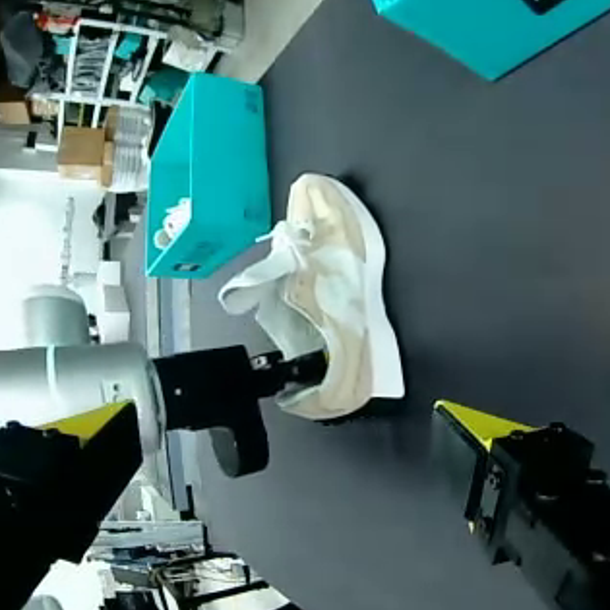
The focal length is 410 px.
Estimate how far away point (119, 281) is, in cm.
244.6
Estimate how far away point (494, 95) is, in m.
0.309
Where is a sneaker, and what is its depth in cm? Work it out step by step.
Pixel: (312, 295)
Opposite edges: (277, 226), (376, 395)
Size in pixels = sqrt((376 - 277)^2 + (395 - 226)^2) = 196 px
Actual size: about 20.3 cm
Distance from the camera = focal length * actual size / size in pixels = 410 * 20.3 / 196 = 42.5 cm
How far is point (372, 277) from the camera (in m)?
0.415
